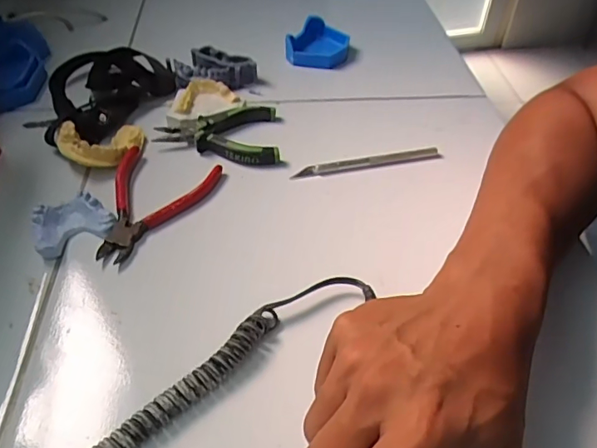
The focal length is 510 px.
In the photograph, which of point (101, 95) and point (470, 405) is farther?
point (101, 95)

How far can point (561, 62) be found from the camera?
1996mm

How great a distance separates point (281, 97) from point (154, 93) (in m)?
0.129

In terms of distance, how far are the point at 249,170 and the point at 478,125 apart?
9.63 inches

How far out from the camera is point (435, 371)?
0.232m

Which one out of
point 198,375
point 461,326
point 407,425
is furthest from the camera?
point 198,375

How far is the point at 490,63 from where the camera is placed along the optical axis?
1871mm

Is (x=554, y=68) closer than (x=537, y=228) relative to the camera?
No

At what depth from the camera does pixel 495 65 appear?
1871 mm

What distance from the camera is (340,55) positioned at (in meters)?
0.570

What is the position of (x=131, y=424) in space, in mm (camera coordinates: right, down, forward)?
(-91, 109, 278)

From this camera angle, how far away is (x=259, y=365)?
31.8 cm

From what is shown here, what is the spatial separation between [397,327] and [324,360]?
0.149 feet

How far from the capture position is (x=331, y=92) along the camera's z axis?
521 mm

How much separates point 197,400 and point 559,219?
249mm

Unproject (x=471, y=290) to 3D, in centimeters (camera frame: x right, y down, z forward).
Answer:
(9.4, 3.6, 27.4)

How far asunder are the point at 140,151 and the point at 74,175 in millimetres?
58

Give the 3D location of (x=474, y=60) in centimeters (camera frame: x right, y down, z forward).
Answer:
(65.3, -60.7, 186.0)

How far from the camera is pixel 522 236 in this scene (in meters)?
0.300

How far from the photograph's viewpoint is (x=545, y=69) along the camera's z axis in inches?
77.02

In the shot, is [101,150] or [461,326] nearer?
[461,326]

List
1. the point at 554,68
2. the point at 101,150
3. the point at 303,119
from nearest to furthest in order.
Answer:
1. the point at 101,150
2. the point at 303,119
3. the point at 554,68
